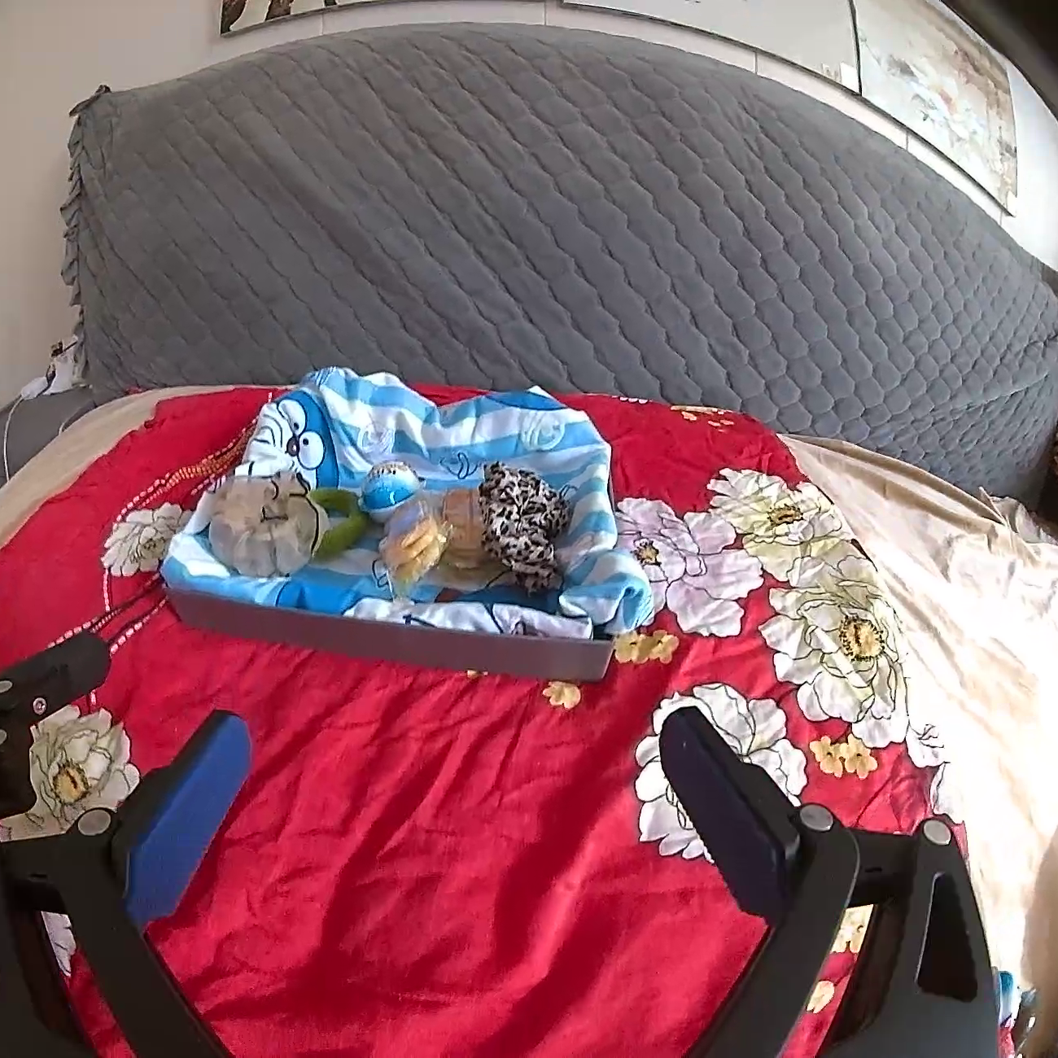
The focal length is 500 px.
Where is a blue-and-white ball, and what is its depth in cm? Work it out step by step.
Location: (392, 483)
Edges: (363, 508), (409, 467)
Size in pixels = sqrt((409 - 363)**2 + (508 - 467)**2) = 62 px
Physical size ~ 4.7 cm
Depth = focal length * physical size / size in pixels = 500 * 4.7 / 62 = 37.9 cm
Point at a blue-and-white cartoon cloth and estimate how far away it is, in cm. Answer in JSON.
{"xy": [338, 424], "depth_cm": 41.9}
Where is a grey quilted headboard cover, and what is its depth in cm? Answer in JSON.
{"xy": [496, 207], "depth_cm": 51.8}
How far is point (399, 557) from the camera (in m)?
0.298
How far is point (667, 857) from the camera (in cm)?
19.8
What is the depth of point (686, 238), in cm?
50.6
